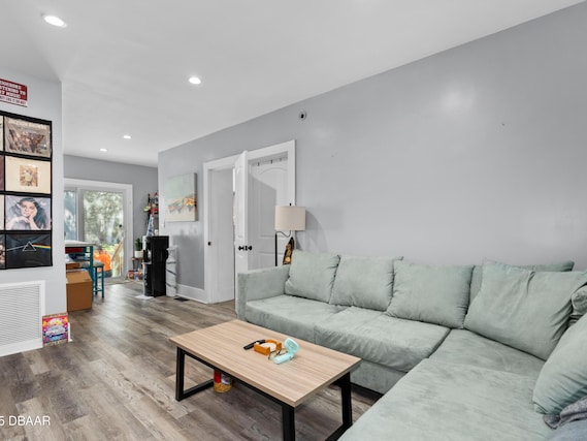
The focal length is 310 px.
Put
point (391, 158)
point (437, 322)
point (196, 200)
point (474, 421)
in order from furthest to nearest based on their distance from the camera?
1. point (196, 200)
2. point (391, 158)
3. point (437, 322)
4. point (474, 421)

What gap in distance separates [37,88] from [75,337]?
8.27 ft

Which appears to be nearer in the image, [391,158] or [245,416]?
[245,416]

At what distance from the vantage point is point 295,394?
4.41 feet

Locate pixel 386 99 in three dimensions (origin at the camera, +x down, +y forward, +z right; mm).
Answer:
(-1121, 2849, 864)

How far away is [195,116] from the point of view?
4.01 m

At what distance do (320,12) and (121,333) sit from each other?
11.7 feet

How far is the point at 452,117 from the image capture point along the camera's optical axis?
8.12ft

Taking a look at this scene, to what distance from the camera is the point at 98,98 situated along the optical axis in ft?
11.3

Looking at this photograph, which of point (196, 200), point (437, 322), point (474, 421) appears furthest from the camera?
point (196, 200)

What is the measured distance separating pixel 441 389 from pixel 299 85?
2837 millimetres

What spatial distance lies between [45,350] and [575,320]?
403 cm

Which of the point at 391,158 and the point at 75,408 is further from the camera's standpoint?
the point at 391,158

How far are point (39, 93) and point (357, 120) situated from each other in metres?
3.12

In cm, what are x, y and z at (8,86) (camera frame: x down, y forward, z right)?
(-123, 287, -262)

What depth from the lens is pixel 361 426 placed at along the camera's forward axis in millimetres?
1101

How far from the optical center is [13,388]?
222 cm

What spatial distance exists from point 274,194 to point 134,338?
2.26 metres

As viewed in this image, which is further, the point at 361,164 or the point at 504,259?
the point at 361,164

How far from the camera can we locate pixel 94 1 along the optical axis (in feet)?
6.44

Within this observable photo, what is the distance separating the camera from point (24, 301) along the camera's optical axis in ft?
9.53

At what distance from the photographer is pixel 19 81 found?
115 inches

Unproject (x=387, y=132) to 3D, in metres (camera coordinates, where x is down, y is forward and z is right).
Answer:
(-0.81, 2.84, 0.87)
